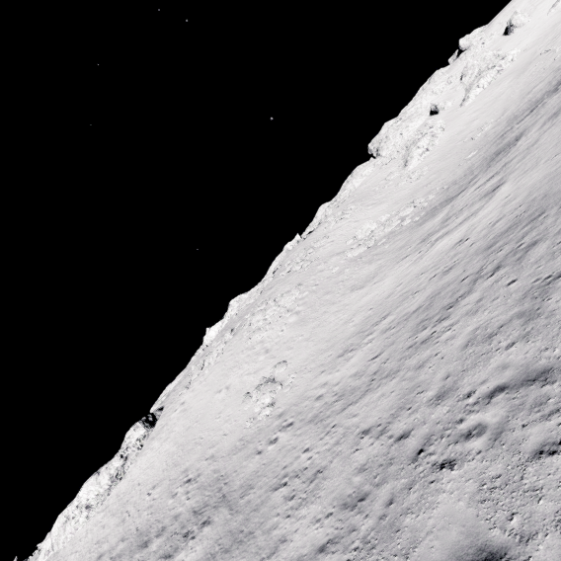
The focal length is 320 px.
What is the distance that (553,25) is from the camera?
1775 inches

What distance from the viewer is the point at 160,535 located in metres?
17.6

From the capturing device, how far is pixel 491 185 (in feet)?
70.8

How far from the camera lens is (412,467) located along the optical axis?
852 centimetres

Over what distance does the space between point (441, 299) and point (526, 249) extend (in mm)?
3821

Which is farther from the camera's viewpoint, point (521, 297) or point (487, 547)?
point (521, 297)

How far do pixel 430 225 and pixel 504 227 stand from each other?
34.2 feet

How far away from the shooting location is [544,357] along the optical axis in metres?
7.82

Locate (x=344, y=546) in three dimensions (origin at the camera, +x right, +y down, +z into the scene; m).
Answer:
(1.66, 6.89, 8.35)

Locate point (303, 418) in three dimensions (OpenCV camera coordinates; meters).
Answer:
(1.21, 7.09, 16.46)

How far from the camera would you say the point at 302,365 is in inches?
864

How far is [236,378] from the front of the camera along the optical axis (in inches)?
1113

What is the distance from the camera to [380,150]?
66187mm

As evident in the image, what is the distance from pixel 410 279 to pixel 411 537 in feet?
49.4

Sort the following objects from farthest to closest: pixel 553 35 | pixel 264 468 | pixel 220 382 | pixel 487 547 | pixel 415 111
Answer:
pixel 415 111 → pixel 553 35 → pixel 220 382 → pixel 264 468 → pixel 487 547

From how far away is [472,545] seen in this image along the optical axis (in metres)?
5.91

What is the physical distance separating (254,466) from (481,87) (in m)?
61.1

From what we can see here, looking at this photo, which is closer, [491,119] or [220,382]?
[220,382]

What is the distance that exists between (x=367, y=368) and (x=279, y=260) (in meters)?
44.6

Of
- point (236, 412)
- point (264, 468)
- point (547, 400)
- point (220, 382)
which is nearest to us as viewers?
point (547, 400)

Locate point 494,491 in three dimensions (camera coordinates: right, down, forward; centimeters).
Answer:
(424, 417, 634)

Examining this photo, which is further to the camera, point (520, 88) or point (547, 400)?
point (520, 88)

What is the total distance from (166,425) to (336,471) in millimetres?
27256
